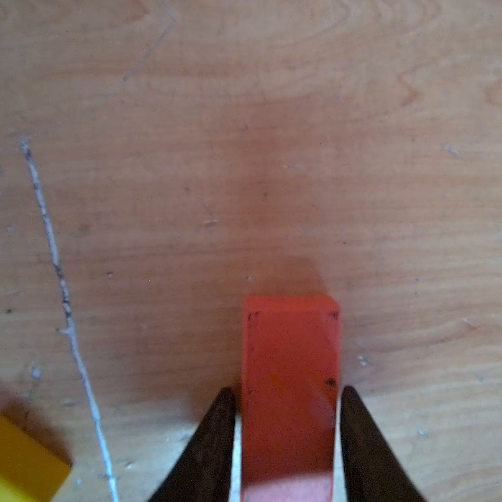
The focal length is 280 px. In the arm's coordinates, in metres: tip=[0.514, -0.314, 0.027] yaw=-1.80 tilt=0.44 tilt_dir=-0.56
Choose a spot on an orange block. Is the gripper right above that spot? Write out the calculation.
Orange block: at (292, 326)
Going straight down, the gripper lands at: (287, 401)
Gap right in the image: about -0.001 m
Gap up in the image: about 0.029 m
Image right, in the arm's axes = (cos(yaw), sin(yaw)) = (cos(-1.80), sin(-1.80)) = (-0.227, -0.974)
Image up, in the arm's axes = (-sin(yaw), cos(yaw)) = (0.974, -0.227)
Move = gap right * image right + gap up * image up = -0.001 * (-0.227, -0.974) + 0.029 * (0.974, -0.227) = (0.028, -0.006) m
Target = tip + move = (0.514, -0.314) + (0.028, -0.006) = (0.542, -0.320) m
Distance to move = sqrt(0.028^2 + (-0.006)^2) = 0.029 m
Lined up (within 0.02 m)? 0.029 >= 0.02, so no
